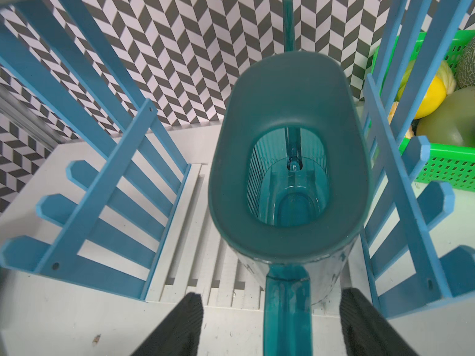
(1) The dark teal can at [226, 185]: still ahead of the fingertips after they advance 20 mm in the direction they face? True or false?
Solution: True.
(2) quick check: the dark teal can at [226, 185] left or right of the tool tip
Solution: Left.
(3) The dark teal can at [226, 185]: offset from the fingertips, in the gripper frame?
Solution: 19 mm to the left, 31 mm up, 42 mm forward.
